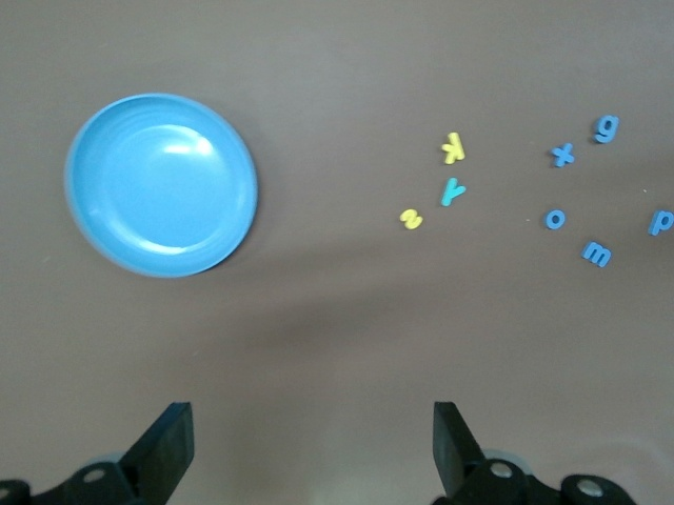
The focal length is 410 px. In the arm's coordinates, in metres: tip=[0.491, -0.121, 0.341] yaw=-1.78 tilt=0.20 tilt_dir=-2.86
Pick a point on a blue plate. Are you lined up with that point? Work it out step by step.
Blue plate: pixel (162, 181)
Going straight down, the gripper lands at: (304, 235)
Error right in the picture ≈ -0.157 m
Error up in the picture ≈ 0.070 m
Picture right, in the arm's axes = (cos(yaw), sin(yaw)) = (cos(-1.78), sin(-1.78)) = (-0.208, -0.978)
Picture up, in the arm's axes = (-sin(yaw), cos(yaw)) = (0.978, -0.208)
Move = error right · picture right + error up · picture up = -0.157 · (-0.208, -0.978) + 0.070 · (0.978, -0.208) = (0.101, 0.139) m
Target = tip + move = (0.491, -0.121) + (0.101, 0.139) = (0.592, 0.018) m
Distance to move = √(0.101² + 0.139²) = 0.172 m
Lined up (within 0.02 m)? 0.172 ≥ 0.02, so no
